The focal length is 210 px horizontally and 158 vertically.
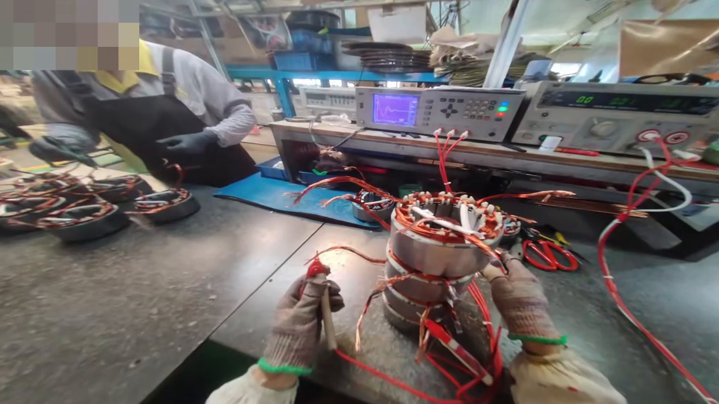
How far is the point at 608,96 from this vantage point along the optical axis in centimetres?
33.7

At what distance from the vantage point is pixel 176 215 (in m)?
0.66

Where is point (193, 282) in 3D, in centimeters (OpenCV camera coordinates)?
(-32.6, 21.0, 47.8)

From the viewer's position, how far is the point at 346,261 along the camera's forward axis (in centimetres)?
50.5

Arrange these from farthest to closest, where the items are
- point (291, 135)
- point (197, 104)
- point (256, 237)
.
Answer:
point (197, 104) → point (291, 135) → point (256, 237)

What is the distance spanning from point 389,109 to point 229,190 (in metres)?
0.66

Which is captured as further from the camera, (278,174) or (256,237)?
(278,174)

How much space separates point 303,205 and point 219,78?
626 millimetres

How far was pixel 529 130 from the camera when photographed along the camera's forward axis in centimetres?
42.5

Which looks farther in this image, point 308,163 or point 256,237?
point 308,163

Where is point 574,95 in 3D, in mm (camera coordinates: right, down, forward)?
(438, -287, 358)

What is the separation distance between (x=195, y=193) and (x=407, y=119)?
2.642 feet

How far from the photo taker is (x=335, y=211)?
2.054 ft

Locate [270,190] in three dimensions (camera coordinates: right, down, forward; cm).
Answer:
(-31.2, -6.0, 79.0)

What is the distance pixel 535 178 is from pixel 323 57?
5.347 ft

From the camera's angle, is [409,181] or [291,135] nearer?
[291,135]

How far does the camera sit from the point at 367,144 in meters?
0.58

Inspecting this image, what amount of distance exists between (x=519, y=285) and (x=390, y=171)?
0.70 metres

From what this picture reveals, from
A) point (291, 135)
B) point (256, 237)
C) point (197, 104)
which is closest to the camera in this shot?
point (256, 237)

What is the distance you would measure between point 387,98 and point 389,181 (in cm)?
41.0

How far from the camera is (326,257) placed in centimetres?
52.7

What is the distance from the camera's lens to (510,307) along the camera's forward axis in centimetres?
25.5

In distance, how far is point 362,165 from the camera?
0.89 m
